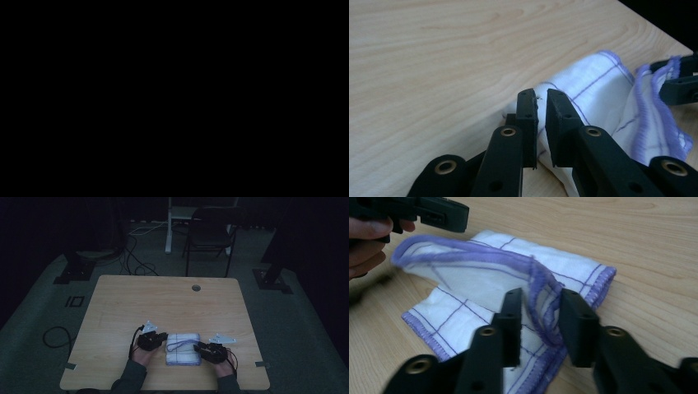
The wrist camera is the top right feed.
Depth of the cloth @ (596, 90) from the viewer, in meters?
0.173 meters.

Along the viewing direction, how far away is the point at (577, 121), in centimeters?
7.2 centimeters.

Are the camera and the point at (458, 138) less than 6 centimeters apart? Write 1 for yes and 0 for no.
0

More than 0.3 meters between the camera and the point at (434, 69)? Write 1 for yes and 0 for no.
0

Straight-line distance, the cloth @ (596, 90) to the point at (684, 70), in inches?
3.3 inches.

